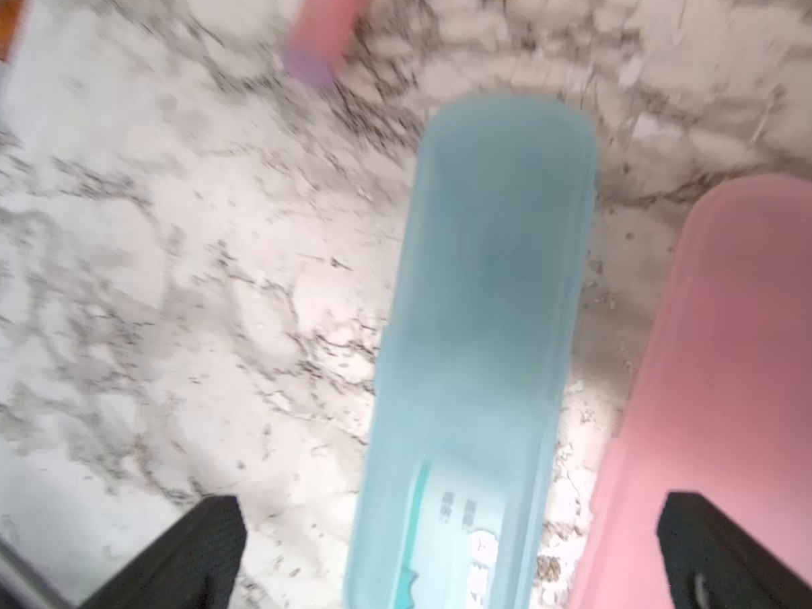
**The distance from the gripper fingertips to the end teal case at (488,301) is what? No need to be exact.**
11 cm

